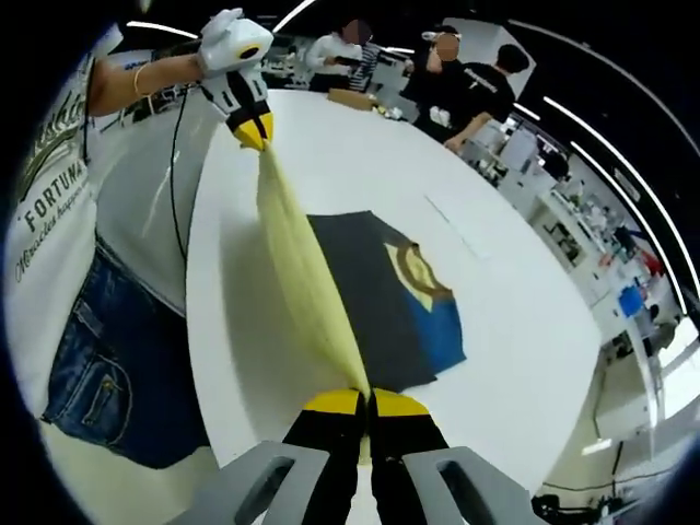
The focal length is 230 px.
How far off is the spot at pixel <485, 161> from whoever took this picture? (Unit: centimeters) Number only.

254.9

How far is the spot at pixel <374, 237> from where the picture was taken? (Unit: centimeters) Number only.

40.6

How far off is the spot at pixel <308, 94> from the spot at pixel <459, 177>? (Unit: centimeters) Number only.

128.3

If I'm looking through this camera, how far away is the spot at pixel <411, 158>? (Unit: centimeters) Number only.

78.5

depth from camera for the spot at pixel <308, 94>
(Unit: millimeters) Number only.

1245

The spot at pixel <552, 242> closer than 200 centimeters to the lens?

no

